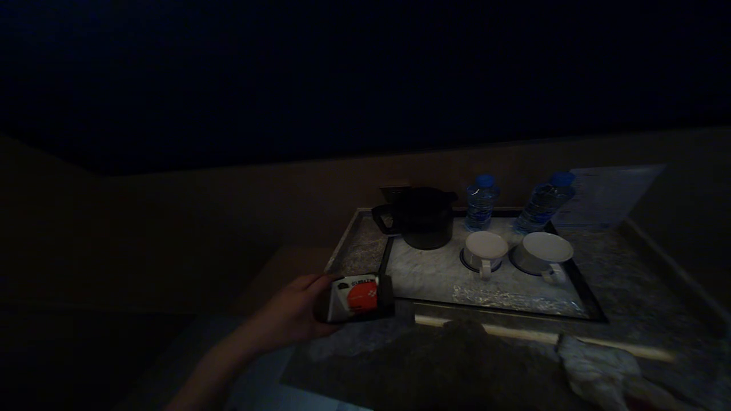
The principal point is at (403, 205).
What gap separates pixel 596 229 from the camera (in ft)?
1.501

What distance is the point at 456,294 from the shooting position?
15.11 inches

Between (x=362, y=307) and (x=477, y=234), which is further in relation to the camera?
(x=477, y=234)

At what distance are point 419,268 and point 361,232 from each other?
23.4 centimetres

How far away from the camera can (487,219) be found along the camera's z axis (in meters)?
0.442

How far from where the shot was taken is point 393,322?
37.5 cm

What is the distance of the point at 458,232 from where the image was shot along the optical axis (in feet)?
1.686

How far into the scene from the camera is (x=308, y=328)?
0.233 m

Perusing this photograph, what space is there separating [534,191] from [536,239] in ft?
0.419

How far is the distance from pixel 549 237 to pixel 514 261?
0.381 ft

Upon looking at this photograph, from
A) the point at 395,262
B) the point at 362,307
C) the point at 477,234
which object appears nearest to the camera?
the point at 362,307

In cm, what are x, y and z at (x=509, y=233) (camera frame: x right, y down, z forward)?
(27.4, 9.7, 47.5)

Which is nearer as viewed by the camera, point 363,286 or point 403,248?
point 363,286

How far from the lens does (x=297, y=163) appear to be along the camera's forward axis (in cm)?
112.9

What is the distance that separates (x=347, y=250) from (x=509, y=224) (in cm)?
47.2

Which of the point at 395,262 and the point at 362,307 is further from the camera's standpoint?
the point at 395,262

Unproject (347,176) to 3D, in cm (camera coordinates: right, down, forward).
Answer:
(-30.9, -21.1, 100.8)

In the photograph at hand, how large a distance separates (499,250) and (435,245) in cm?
15.3

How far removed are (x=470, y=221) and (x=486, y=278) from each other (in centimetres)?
17.6

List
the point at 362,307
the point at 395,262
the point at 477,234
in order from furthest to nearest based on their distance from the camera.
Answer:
the point at 395,262, the point at 477,234, the point at 362,307

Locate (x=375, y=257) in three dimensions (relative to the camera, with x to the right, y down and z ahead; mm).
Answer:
(-79, 191, 507)

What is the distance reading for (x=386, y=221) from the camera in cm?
49.2

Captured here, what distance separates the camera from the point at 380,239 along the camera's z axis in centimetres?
54.8
